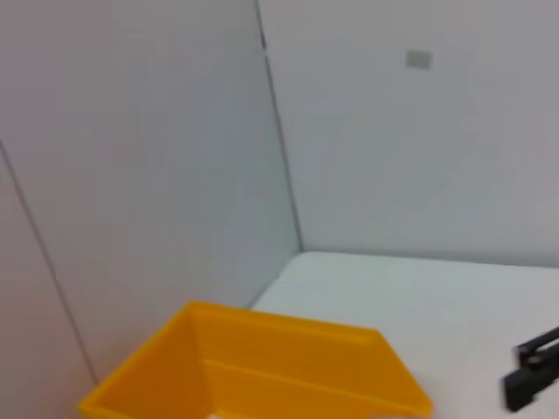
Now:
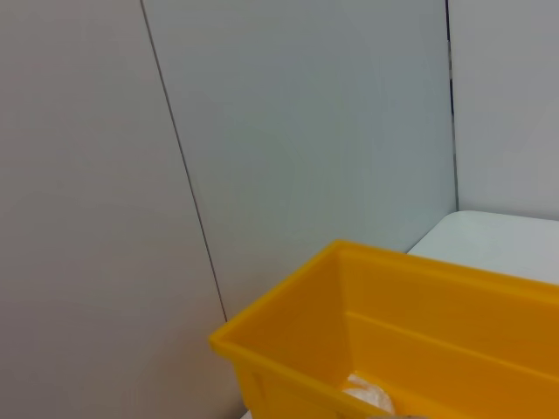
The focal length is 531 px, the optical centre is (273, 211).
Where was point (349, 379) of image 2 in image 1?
[209, 418]
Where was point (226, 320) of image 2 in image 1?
[96, 384]
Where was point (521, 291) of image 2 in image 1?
[326, 332]
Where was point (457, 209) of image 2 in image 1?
[301, 249]
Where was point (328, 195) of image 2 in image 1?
[184, 258]
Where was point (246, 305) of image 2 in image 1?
[114, 366]
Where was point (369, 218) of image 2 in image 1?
[223, 271]
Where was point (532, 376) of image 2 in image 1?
[342, 396]
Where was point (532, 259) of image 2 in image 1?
[356, 292]
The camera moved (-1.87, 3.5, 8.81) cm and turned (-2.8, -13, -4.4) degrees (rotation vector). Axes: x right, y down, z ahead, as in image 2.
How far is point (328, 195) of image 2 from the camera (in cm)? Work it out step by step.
Match in image 1: (184, 258)
Lens distortion: small
With the camera's turn undone = (184, 258) rotated by (2.8, 13, 4.4) degrees = (303, 229)
Parallax in y = 229 - 195 = 34 px
Pixels from centre = 229 - 211 = 18 px
Depth = (focal length * move down - pixels from centre * move ahead) / parallax = (531 * 3.5 - 18 * 8.81) / 34 = (1858.5 - 158.58) / 34 = 1699.92 / 34 = 50.0 cm
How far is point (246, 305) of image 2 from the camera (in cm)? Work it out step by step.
Match in image 1: (114, 366)
Lens distortion: small
With the camera's turn undone = (114, 366) rotated by (2.8, 13, 4.4) degrees = (230, 325)
Parallax in y = 325 - 305 = 20 px
Pixels from centre = 325 - 211 = 114 px
Depth = (focal length * move down - pixels from centre * move ahead) / parallax = (531 * 3.5 - 114 * 8.81) / 20 = (1858.5 - 1004.34) / 20 = 854.16 / 20 = 42.7 cm
